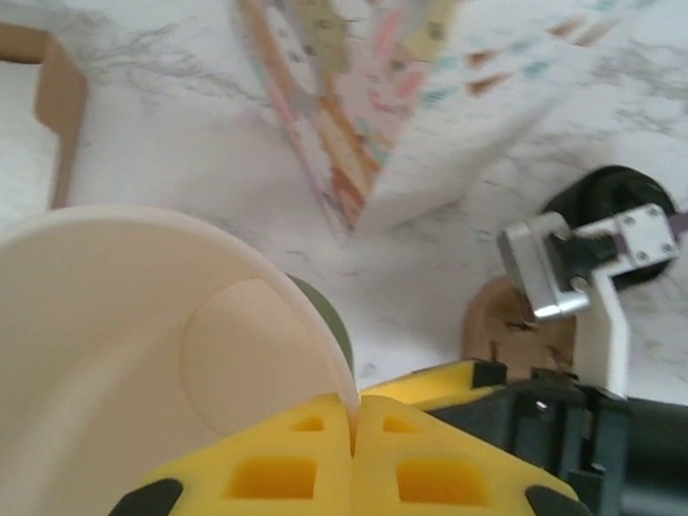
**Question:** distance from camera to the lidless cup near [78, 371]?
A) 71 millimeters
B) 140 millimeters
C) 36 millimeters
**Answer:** B

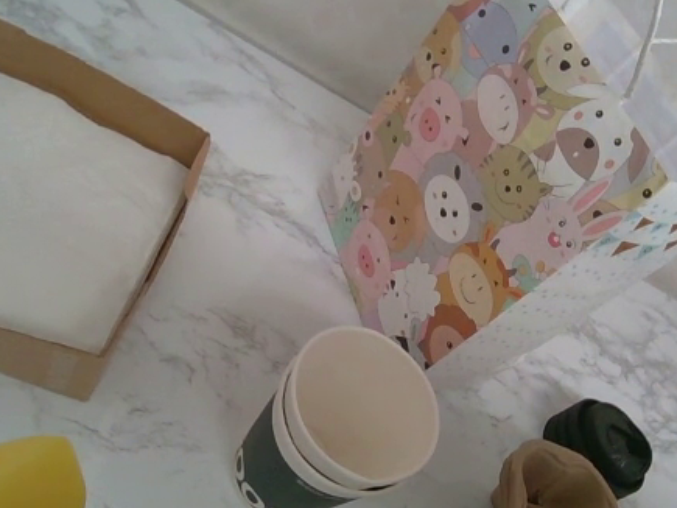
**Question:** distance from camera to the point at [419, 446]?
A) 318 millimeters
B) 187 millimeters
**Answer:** A

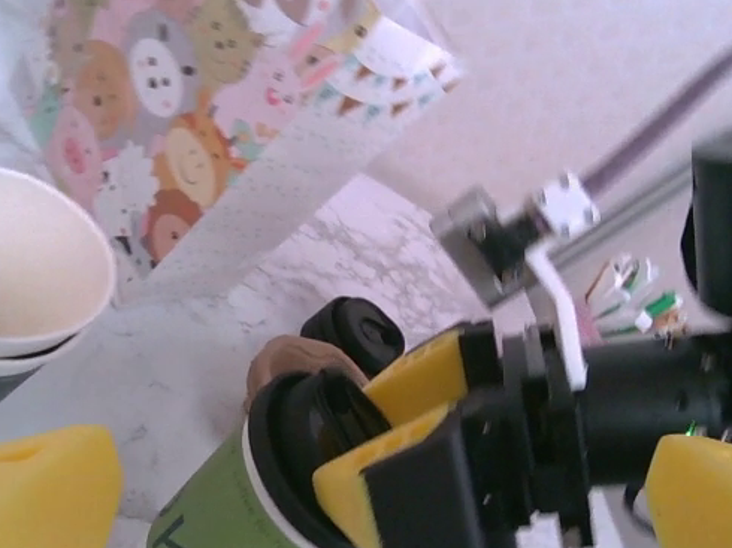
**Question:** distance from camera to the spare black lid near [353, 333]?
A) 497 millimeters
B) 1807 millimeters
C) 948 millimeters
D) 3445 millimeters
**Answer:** A

